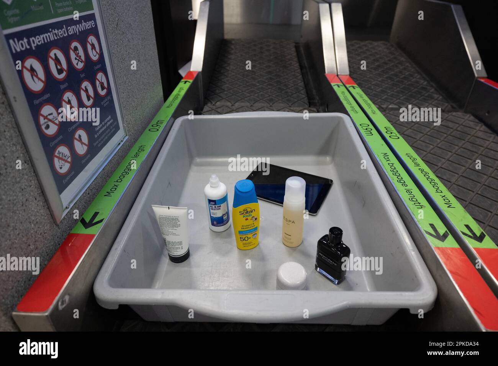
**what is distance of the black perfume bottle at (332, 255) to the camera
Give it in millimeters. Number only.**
726

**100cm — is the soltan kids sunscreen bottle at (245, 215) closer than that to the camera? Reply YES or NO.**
YES

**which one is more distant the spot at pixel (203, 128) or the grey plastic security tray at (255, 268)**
spot at pixel (203, 128)

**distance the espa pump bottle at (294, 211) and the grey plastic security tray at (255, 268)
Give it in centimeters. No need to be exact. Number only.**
14

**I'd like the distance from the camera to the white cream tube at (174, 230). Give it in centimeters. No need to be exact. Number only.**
75

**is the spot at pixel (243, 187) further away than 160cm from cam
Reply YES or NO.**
NO

